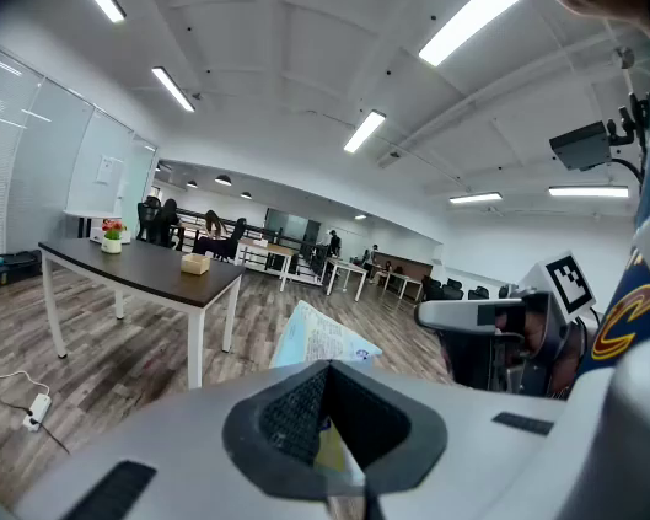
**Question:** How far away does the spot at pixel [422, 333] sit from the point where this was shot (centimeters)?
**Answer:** 302.6

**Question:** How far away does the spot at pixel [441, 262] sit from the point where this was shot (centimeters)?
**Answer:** 499.0

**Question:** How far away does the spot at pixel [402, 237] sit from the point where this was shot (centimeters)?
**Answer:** 628.0

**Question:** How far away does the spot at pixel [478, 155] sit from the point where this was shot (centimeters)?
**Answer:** 247.8

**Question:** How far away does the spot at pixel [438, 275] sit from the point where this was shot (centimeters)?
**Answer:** 510.5

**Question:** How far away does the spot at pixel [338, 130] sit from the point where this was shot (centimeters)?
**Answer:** 345.6

